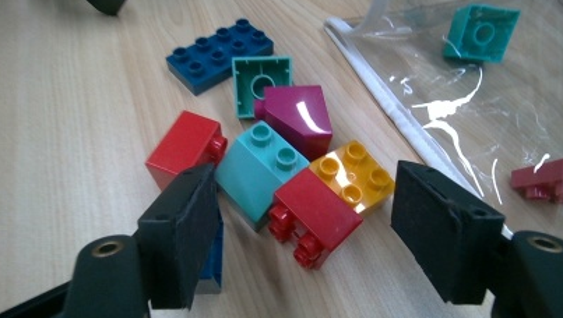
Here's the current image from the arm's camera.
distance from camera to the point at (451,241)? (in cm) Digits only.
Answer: 7.1
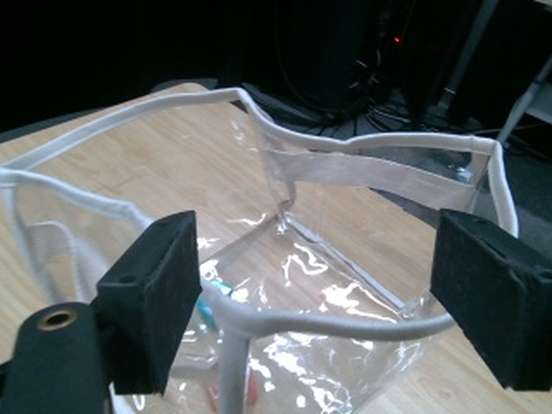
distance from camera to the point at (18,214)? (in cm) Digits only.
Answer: 21.6
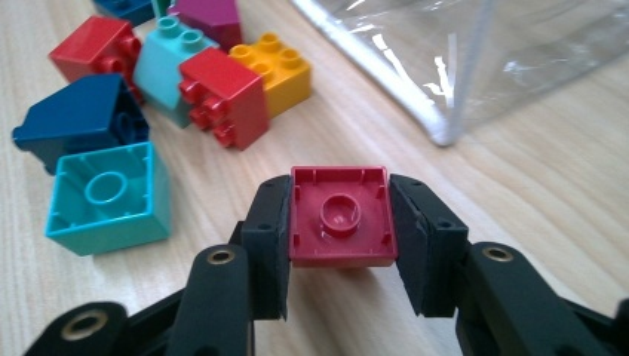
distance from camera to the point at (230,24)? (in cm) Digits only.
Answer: 14.9
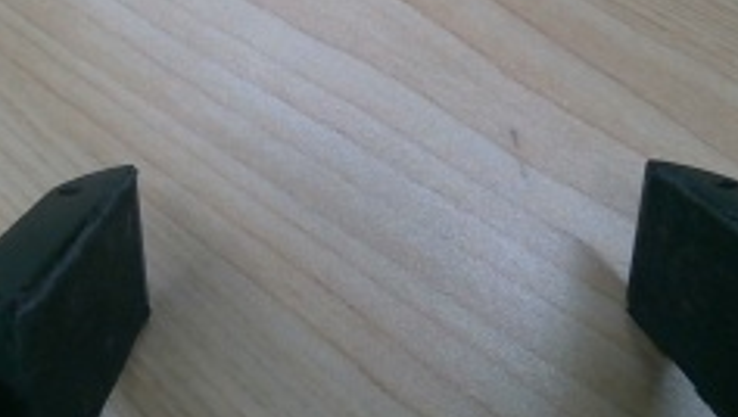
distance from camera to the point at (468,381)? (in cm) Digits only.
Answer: 10.0
